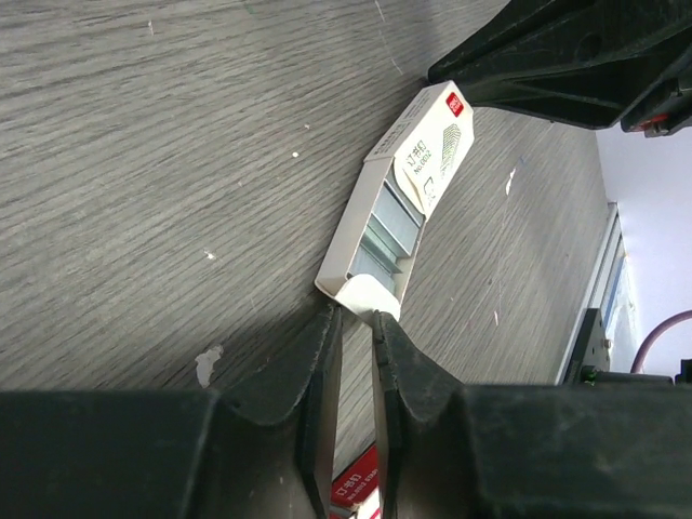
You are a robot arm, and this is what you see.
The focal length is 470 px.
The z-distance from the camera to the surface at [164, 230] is 0.112 m.
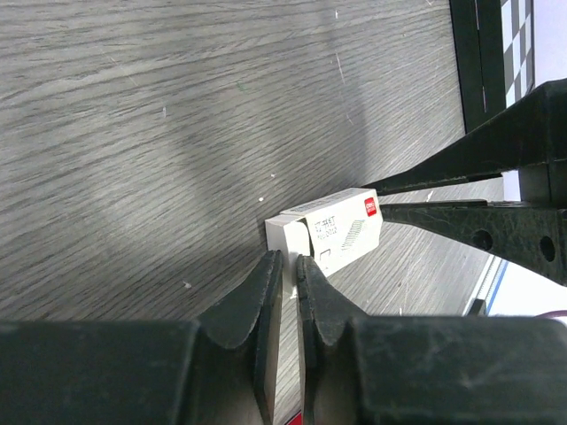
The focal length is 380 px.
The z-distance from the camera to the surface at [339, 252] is 0.167 m.
